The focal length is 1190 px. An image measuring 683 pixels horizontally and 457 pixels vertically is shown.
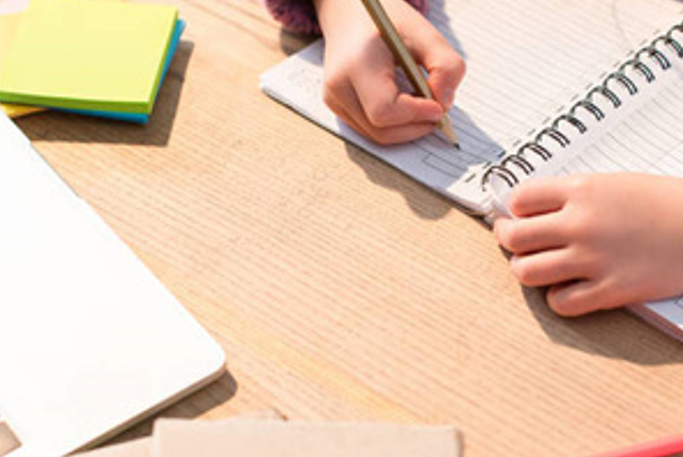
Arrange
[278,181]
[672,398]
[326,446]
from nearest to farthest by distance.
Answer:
[326,446], [672,398], [278,181]

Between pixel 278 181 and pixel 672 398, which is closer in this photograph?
pixel 672 398

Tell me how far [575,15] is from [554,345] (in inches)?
10.1

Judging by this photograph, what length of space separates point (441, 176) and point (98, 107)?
0.66 feet

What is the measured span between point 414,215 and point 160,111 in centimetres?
17

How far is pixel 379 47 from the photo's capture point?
70 centimetres

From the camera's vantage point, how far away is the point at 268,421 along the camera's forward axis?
1.63 ft

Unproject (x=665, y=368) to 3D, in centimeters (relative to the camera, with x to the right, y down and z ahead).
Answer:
(16, 7, 58)

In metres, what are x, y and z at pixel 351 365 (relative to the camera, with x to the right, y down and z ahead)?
(0.01, 0.07, 0.59)

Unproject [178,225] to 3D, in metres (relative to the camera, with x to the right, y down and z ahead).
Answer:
(-0.09, 0.00, 0.65)

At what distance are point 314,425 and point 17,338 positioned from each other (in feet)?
0.60

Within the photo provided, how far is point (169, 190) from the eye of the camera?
2.19 ft

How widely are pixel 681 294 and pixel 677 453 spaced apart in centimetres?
9

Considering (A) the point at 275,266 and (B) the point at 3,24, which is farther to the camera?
(B) the point at 3,24

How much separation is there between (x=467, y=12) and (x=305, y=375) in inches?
11.4

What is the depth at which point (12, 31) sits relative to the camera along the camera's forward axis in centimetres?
74

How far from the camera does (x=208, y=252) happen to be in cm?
64

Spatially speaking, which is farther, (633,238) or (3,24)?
(3,24)

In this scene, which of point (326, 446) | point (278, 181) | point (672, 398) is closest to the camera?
point (326, 446)

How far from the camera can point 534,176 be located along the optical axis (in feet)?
2.16

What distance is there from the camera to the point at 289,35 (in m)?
0.76

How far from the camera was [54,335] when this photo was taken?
0.59 m

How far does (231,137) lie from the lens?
2.28ft
